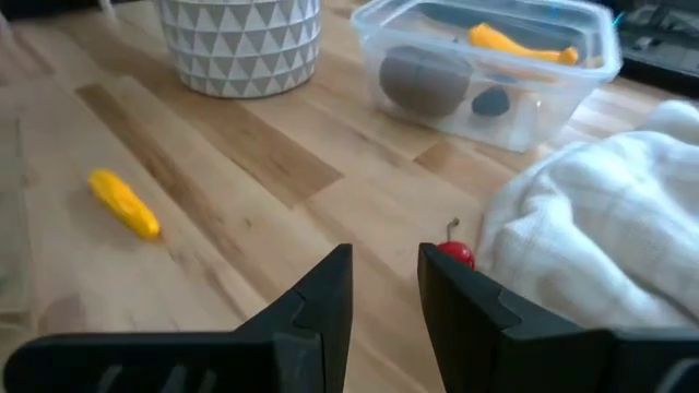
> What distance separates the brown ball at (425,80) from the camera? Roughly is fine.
That's 236 mm.
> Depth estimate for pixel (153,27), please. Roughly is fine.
Somewhere near 397 mm.
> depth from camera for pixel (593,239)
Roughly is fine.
Around 157 mm.
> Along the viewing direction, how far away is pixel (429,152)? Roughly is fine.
Pixel (429,152) sits about 246 mm away.
